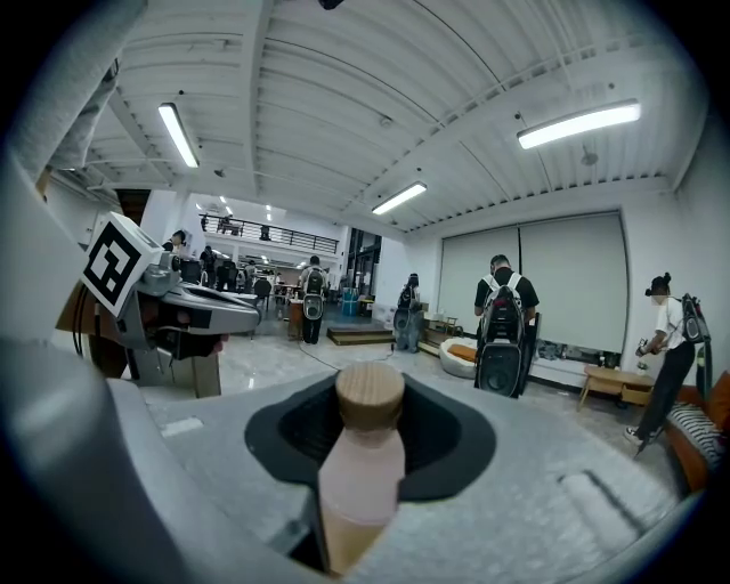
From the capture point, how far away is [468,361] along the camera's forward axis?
7.466ft

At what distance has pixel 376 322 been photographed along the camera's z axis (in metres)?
5.190

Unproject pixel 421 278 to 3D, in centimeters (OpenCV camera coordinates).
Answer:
(132.0, -20.3, 431.6)

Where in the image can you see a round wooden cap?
[371, 395]

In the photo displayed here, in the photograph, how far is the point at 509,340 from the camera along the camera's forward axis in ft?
3.447

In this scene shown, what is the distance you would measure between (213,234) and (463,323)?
9631 millimetres

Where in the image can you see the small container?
[363, 463]

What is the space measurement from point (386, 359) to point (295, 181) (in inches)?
140.04

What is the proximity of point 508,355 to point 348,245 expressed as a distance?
6.698 m

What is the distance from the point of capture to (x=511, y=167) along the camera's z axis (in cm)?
163.5

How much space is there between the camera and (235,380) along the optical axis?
1.458 meters

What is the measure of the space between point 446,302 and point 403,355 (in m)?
1.621

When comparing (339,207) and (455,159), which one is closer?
(455,159)

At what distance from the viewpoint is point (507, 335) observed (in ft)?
3.492

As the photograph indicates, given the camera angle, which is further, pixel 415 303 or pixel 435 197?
pixel 415 303

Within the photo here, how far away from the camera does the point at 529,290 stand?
1.079 meters

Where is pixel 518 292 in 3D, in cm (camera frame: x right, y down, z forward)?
(116.8, 4.7, 110.3)

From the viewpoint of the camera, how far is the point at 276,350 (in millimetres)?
2556

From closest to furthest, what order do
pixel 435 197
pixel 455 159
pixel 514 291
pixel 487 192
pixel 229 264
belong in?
pixel 514 291, pixel 455 159, pixel 487 192, pixel 435 197, pixel 229 264
